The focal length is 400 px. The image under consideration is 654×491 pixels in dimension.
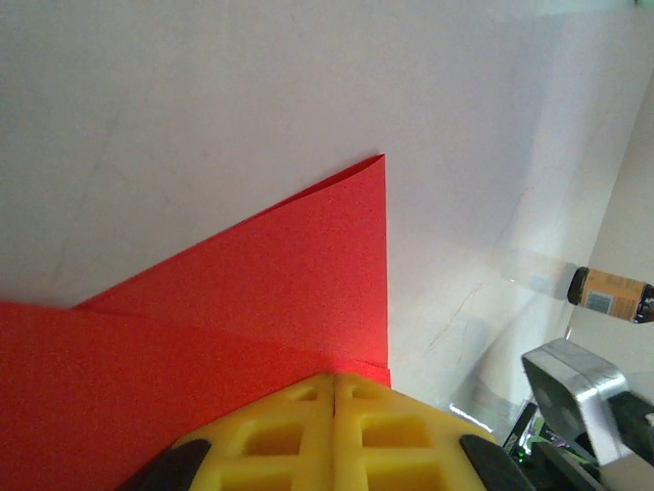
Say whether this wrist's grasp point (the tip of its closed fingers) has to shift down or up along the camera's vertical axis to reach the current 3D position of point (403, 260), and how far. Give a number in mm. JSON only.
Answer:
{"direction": "up", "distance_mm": 31}

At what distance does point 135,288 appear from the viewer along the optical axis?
0.168ft

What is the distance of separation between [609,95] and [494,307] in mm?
196

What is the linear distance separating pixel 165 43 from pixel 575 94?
22.0cm

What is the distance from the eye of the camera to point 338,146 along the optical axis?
2.89 inches

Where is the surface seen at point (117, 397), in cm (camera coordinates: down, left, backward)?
(2.0, 2.8, -5.3)

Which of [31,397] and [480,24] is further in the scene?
[480,24]

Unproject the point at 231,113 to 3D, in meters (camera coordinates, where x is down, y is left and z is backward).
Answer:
(-0.018, 0.013, -0.054)

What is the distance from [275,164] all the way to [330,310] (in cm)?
3.5

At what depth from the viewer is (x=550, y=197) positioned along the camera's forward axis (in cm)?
22.5

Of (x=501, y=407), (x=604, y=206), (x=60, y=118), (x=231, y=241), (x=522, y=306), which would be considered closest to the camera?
(x=60, y=118)

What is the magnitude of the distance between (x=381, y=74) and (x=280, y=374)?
0.201 feet

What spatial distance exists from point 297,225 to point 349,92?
1.00 inches

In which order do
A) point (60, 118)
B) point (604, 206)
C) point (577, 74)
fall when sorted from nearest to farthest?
1. point (60, 118)
2. point (577, 74)
3. point (604, 206)

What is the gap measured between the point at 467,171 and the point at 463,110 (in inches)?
0.81

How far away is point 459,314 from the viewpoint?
158 mm

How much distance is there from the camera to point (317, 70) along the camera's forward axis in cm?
6.4

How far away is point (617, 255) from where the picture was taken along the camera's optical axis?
1.858ft

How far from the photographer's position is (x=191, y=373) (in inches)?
2.44

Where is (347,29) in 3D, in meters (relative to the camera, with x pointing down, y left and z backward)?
(-0.036, -0.003, -0.067)

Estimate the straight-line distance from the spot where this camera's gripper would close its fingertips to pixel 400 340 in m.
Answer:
0.04

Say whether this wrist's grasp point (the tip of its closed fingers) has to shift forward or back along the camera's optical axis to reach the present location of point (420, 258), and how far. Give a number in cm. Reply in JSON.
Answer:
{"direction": "forward", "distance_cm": 2.1}

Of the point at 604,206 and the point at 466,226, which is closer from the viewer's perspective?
the point at 466,226

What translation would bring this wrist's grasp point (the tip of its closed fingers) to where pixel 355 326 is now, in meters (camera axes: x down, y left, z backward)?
(-0.016, -0.005, 0.000)

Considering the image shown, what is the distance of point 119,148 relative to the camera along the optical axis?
0.147 ft

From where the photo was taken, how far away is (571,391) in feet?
0.54

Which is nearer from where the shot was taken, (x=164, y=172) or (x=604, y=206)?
(x=164, y=172)
